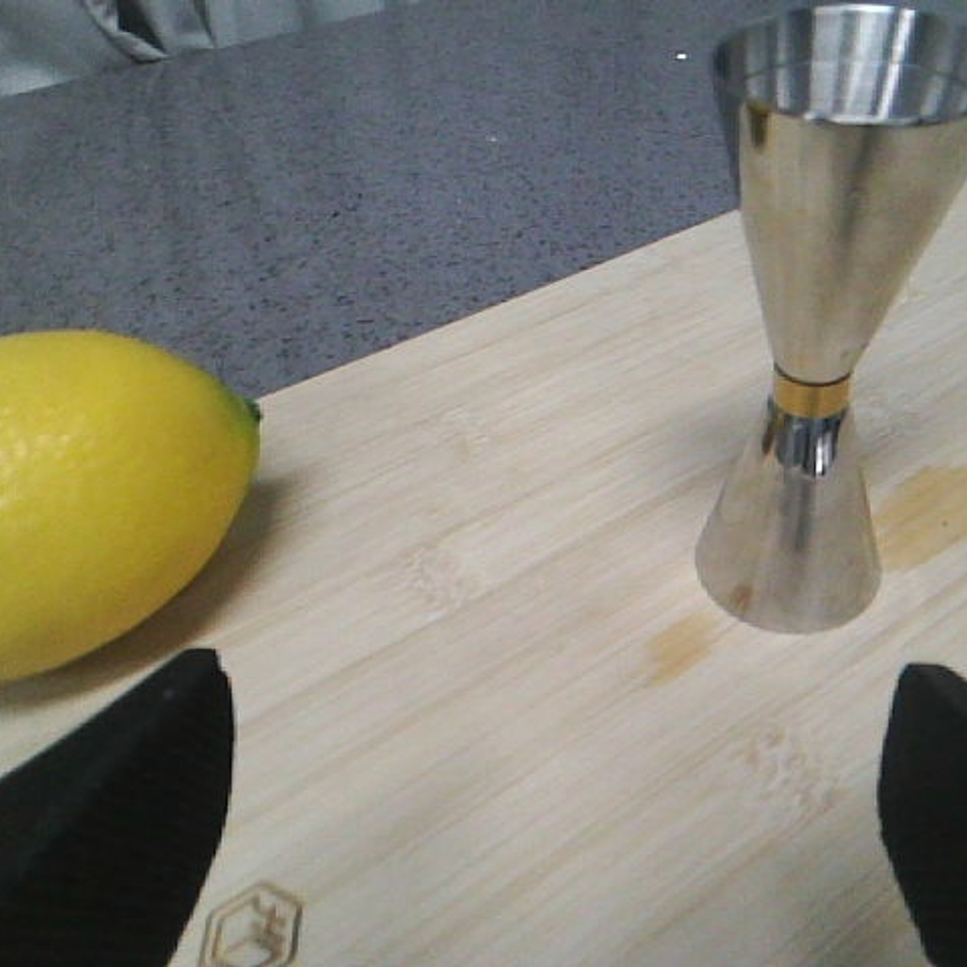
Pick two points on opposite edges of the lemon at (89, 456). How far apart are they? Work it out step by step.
True size ≈ 6.3 cm
Endpoints: (89, 331), (89, 649)
Apparent size = 649 - 331 = 318 px
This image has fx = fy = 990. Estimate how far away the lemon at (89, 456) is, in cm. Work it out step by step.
Depth = focal length * true size / apparent size = 990 * 6.3 / 318 = 19.6 cm
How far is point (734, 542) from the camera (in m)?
0.216
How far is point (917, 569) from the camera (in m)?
0.230
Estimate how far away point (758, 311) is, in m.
0.309
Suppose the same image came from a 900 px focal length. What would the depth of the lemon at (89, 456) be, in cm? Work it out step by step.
Depth = focal length * true size / apparent size = 900 * 6.3 / 318 = 17.8 cm
